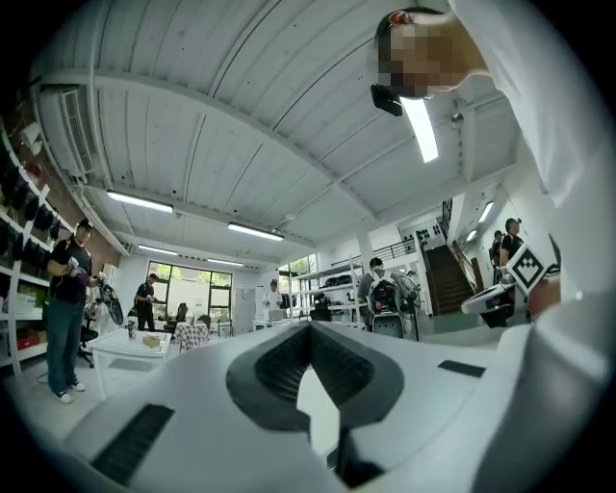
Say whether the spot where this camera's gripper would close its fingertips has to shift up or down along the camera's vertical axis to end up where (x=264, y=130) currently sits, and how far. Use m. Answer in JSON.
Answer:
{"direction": "up", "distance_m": 1.285}

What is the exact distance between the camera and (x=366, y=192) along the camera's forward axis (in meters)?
2.37

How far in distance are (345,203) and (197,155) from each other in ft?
8.21

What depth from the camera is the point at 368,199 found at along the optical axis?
257.2cm

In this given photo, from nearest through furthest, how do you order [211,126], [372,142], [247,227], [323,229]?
[211,126] < [372,142] < [247,227] < [323,229]

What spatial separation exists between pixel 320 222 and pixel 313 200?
32.39 inches

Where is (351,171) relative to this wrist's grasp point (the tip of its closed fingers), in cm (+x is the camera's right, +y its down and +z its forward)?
(64.2, -114.6, 174.7)

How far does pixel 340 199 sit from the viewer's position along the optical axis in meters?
2.55

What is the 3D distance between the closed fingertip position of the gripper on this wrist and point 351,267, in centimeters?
276.3

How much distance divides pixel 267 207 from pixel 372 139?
6.666ft

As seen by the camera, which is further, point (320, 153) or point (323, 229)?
point (323, 229)

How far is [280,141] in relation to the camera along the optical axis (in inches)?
53.51

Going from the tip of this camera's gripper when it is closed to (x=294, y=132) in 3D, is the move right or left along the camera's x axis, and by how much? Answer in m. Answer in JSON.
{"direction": "left", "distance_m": 0.140}

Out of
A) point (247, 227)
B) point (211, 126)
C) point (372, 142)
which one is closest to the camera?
point (211, 126)

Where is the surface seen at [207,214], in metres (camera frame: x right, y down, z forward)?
(-1.856, -0.661, 2.402)

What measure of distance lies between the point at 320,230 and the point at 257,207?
1.67 m

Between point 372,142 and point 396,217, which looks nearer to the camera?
point 372,142

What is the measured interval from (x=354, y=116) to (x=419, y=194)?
2.09m

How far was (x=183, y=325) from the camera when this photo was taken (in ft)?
6.83

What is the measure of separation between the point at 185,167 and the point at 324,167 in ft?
6.53

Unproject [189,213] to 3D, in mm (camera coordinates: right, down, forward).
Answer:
(-2094, -646, 2163)

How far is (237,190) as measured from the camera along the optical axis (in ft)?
7.00

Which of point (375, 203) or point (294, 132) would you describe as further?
point (375, 203)

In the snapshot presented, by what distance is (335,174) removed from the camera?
200.9 centimetres

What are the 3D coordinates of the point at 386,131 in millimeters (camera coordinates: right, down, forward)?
(966, -1411, 1321)

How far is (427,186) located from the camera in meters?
2.12

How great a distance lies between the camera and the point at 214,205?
7.812 feet
